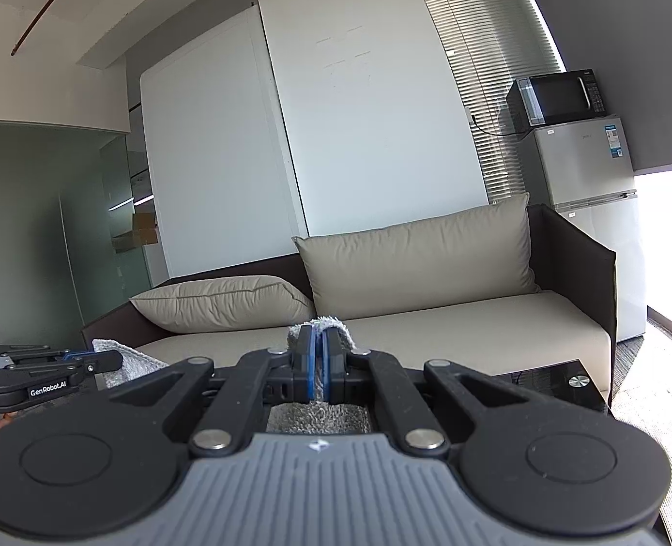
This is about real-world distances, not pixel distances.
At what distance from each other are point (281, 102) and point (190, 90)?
2.279ft

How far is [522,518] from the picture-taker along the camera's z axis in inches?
1.52

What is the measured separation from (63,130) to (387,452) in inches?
163.43

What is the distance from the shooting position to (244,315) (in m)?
1.53

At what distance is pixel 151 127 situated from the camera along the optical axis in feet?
6.86

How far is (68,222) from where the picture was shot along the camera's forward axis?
2.87m

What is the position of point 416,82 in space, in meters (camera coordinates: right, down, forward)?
(0.390, -0.891, 1.499)

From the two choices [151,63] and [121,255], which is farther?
[121,255]

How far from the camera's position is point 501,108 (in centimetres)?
174.2

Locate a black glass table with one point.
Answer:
[569,387]

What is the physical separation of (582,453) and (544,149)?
153.6cm

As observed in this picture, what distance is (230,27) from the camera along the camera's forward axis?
5.841 ft

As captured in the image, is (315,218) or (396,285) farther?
(315,218)

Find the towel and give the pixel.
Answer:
[322,325]

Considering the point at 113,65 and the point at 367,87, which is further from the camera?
the point at 113,65

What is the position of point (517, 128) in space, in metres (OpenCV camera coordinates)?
(0.939, -0.718, 1.564)

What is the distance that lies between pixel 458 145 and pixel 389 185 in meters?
0.38

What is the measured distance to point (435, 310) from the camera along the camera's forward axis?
1.26m

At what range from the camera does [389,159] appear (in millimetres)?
1620
